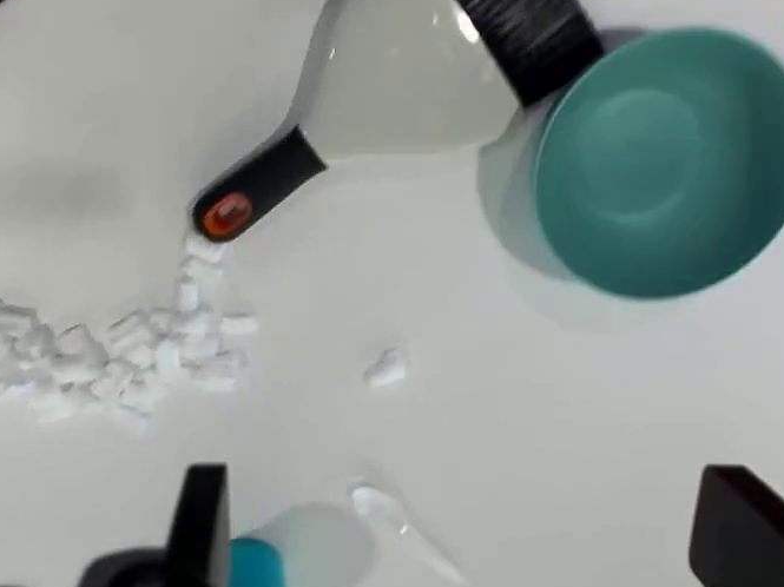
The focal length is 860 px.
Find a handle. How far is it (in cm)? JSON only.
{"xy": [239, 198], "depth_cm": 60.1}
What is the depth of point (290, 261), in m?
0.645
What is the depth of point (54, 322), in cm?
66.4
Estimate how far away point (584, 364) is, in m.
0.681
